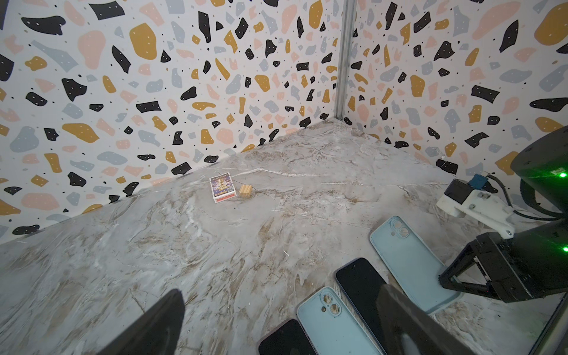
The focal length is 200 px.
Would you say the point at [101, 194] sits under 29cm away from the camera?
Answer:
Nope
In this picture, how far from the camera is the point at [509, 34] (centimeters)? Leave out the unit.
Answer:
42.1
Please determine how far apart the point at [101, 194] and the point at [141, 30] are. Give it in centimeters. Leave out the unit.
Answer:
42.3
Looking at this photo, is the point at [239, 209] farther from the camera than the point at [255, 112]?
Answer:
Nope
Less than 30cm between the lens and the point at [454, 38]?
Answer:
Nope
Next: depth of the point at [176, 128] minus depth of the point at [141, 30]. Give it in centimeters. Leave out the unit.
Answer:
13.7
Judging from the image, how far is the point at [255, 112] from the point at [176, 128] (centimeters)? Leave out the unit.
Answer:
25.5
